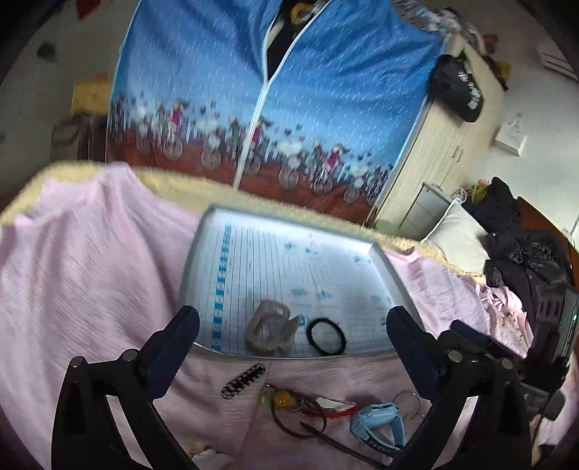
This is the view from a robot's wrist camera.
Range to point (222, 108)?
[A] 42 inches [B] 30 inches
[B]
Say how much deeper point (404, 167) sits than point (228, 370).
[A] 71 inches [B] 18 inches [C] 139 inches [D] 36 inches
[D]
From where this photo was taken, how far away is point (369, 227)?
[A] 24 inches [B] 51 inches [C] 35 inches [D] 16 inches
[B]
Need depth of point (350, 288) from the camera.
[A] 8 inches [B] 14 inches
[B]
I'd like to know the distance between point (222, 108) and point (228, 370).
[A] 22 inches [B] 59 inches [C] 14 inches [D] 36 inches
[D]
does point (265, 288) sit further than 8 inches away from the lens
[A] No [B] Yes
[B]
